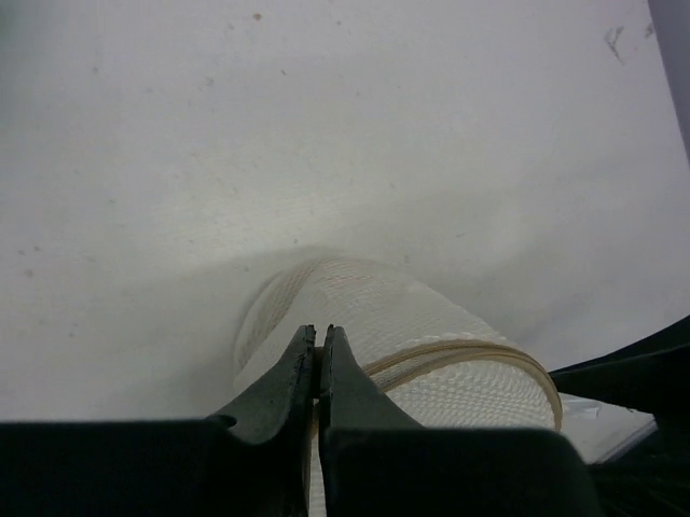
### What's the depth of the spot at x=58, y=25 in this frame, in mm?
277 mm

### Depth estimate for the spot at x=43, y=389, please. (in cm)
25.8 cm

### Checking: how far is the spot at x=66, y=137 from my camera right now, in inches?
10.8 in

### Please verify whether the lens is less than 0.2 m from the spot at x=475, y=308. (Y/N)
N

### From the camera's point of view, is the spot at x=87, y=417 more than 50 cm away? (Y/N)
N

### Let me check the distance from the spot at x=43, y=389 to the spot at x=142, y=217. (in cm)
12.4 cm

